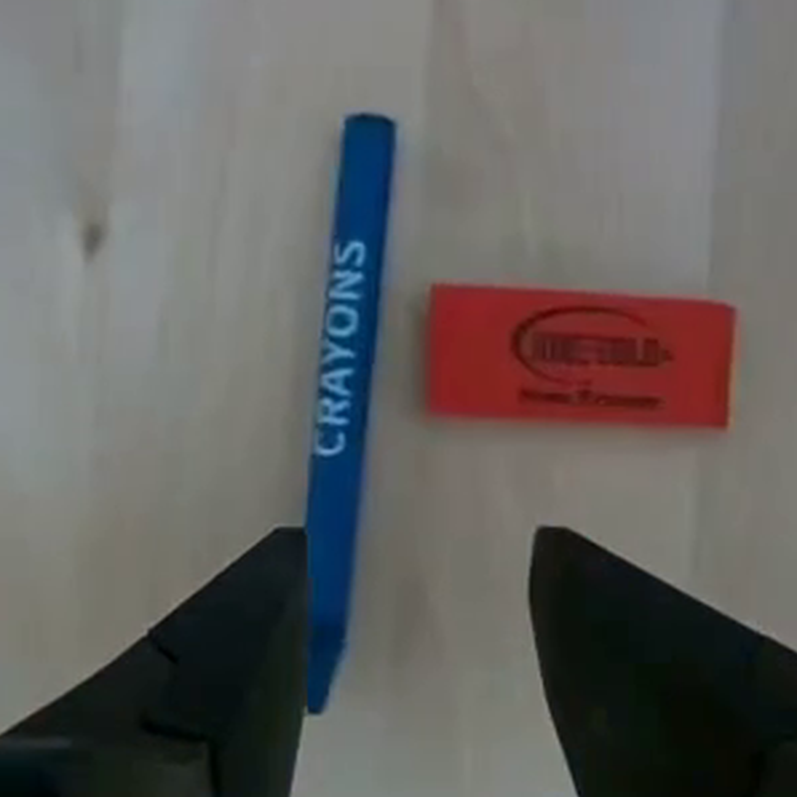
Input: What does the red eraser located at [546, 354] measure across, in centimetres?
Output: 1.9
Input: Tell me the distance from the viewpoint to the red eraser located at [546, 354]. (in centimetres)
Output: 13.0
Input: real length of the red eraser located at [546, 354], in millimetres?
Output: 47
